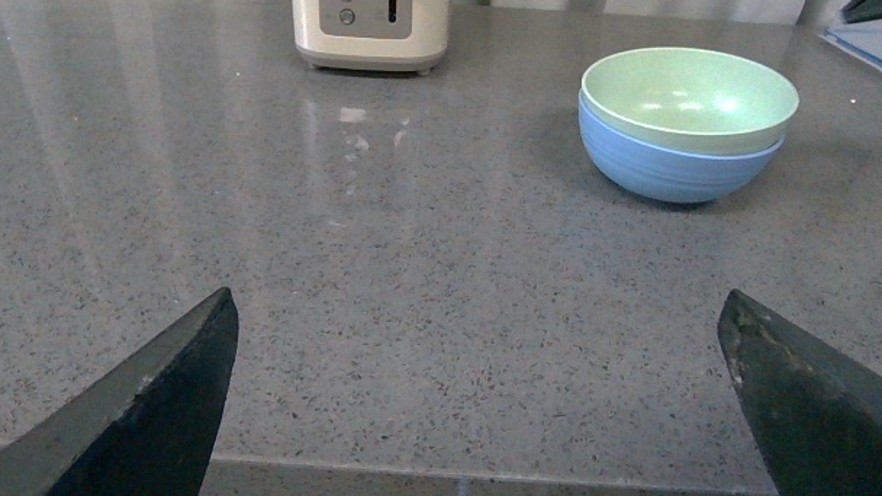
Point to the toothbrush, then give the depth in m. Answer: toothbrush not found
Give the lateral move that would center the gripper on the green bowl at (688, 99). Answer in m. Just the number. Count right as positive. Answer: 0.198
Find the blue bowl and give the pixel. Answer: (676, 164)
